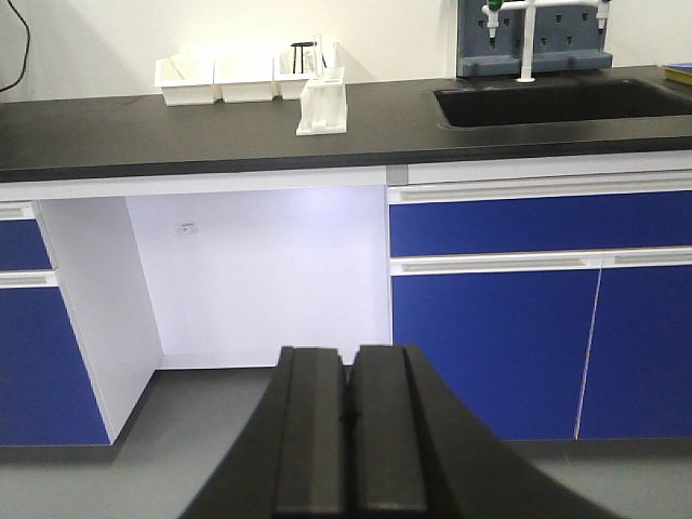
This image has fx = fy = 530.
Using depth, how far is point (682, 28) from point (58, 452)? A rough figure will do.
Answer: approx. 202 cm
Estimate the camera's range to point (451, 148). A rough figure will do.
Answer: approx. 91 cm
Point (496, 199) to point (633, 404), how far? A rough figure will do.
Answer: approx. 56 cm
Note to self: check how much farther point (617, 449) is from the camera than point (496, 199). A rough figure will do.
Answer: approx. 25 cm
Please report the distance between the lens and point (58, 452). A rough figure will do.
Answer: approx. 135 cm
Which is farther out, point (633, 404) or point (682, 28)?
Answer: point (682, 28)
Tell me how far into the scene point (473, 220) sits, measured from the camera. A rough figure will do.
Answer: approx. 98 cm
